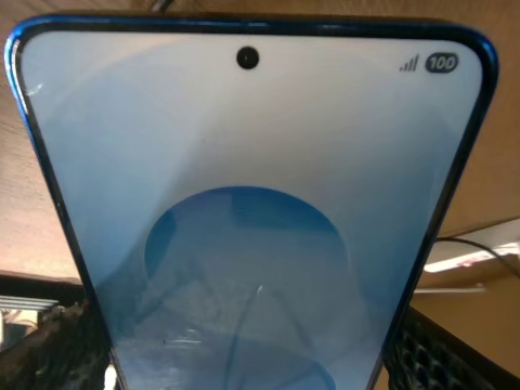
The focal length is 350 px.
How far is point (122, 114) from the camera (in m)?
0.061
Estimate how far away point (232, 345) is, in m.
0.094
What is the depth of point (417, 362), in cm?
8.5
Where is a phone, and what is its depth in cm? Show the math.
Position in the image: (248, 163)
Endpoints: (53, 201), (448, 206)
Span in pixels = √((448 - 53)² + (206 - 201)²) = 395 px
Actual span ≈ 7.9 cm
Depth = focal length × actual span / span in pixels = 350 × 7.9 / 395 = 7.0 cm
